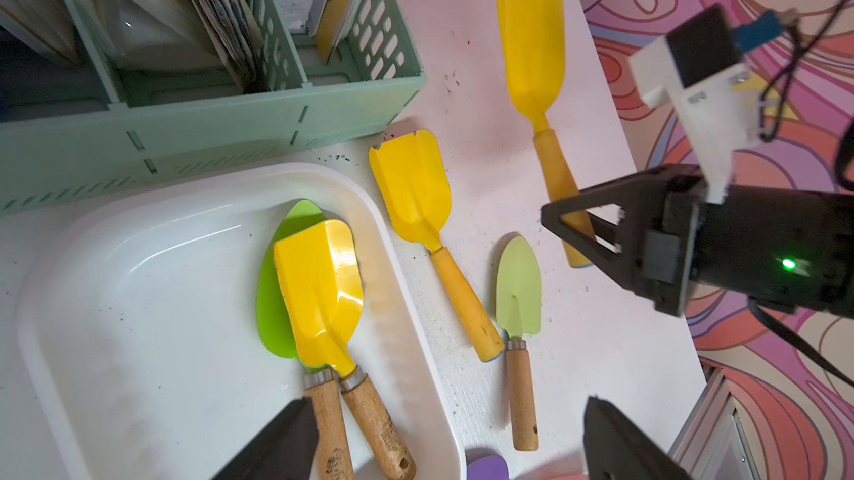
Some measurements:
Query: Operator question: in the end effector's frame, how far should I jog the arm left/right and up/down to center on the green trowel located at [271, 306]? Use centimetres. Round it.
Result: 12 cm left; 6 cm down
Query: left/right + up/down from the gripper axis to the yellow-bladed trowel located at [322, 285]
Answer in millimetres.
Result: 85 mm left; 49 mm down
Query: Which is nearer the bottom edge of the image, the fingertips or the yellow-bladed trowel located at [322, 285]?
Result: the fingertips
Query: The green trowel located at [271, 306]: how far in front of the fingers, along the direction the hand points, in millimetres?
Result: about 120 mm
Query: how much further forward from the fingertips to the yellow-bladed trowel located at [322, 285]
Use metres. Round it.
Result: about 0.13 m
